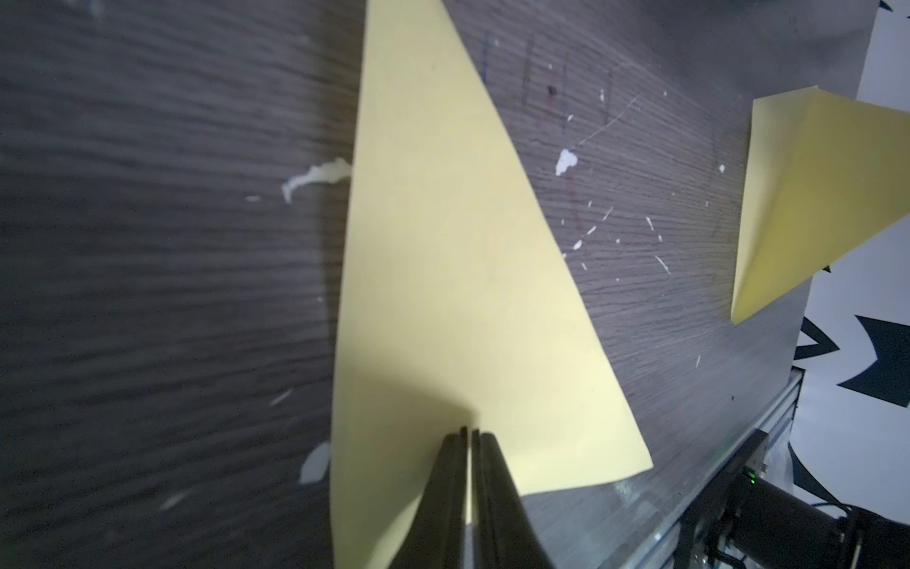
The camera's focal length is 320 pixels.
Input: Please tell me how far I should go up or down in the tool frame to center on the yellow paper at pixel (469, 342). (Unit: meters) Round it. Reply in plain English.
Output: The up/down move of the end effector in its own frame that lines it up with the yellow paper at pixel (469, 342) is 0.03 m up.
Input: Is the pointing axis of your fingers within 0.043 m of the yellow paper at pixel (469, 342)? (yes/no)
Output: yes
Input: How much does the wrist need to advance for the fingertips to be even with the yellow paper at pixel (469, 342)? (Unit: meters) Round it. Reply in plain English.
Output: The forward offset of the yellow paper at pixel (469, 342) from the gripper's fingertips along the gripper's axis is 0.01 m.
